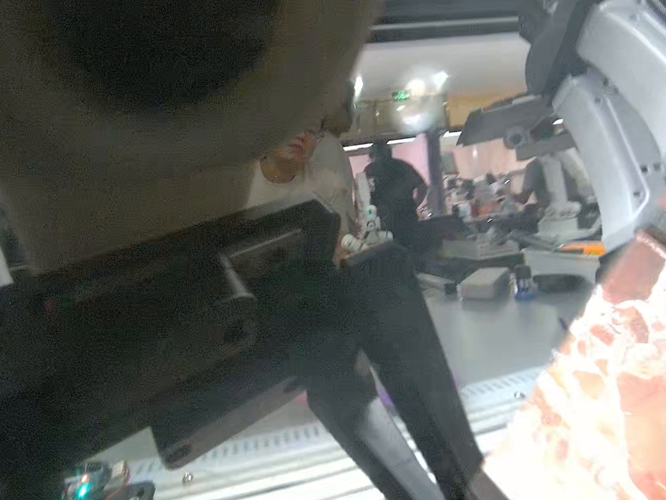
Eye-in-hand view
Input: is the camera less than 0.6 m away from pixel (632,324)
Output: Yes.
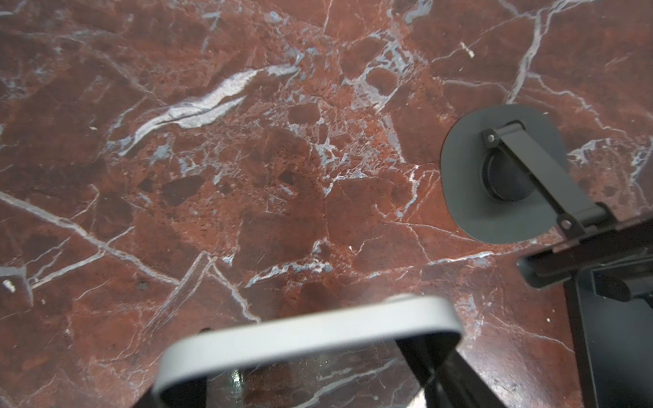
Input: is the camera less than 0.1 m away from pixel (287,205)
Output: No.
